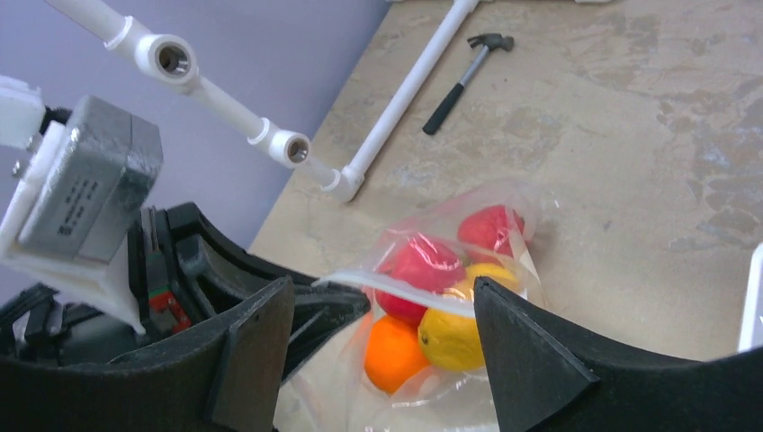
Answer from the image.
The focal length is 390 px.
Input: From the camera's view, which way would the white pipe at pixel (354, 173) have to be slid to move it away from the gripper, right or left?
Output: left
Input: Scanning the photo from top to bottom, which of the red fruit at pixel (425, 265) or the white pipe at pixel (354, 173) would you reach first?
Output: the white pipe
